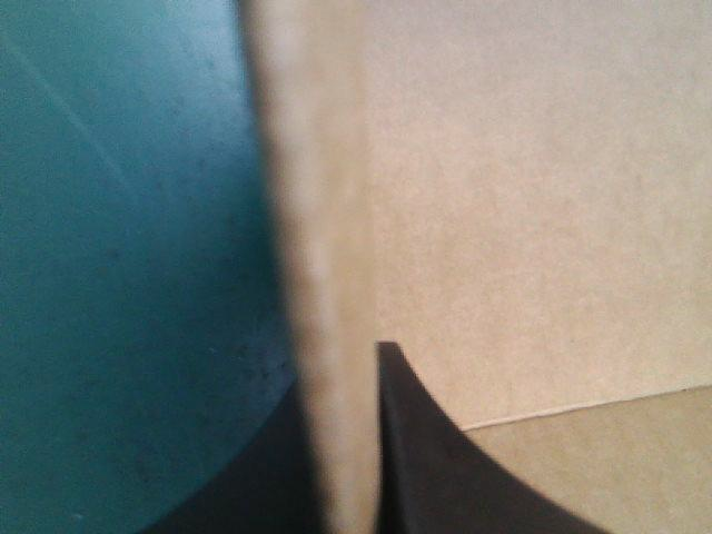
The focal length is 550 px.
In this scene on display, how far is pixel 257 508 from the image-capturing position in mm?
63

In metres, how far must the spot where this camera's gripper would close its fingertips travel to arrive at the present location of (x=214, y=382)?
0.09

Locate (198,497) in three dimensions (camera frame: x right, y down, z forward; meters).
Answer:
(-0.018, 0.031, 0.066)

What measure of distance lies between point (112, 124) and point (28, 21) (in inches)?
1.43

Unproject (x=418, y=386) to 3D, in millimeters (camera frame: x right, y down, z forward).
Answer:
(12, 26, 95)

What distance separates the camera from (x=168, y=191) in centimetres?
17.5

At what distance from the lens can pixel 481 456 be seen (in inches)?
2.95

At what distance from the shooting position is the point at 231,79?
0.17 meters

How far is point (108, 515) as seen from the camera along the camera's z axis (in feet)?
0.63

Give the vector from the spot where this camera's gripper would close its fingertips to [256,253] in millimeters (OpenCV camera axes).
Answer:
(-33, -27, 62)

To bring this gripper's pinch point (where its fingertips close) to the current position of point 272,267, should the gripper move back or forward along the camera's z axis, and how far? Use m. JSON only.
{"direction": "forward", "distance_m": 0.064}

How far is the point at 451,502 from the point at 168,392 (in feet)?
0.48

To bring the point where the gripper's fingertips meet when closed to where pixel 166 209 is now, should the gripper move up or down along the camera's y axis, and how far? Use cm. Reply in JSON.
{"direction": "up", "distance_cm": 4.1}

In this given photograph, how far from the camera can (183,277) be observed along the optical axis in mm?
181

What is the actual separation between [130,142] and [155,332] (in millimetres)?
62

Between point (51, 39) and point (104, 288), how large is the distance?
7.7 cm

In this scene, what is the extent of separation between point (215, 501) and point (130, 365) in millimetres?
133

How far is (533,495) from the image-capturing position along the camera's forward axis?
0.07m

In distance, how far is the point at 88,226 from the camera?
0.17m

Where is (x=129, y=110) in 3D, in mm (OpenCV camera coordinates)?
(-68, -40, 170)

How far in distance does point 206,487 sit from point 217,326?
4.73 inches

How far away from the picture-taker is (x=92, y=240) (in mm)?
175
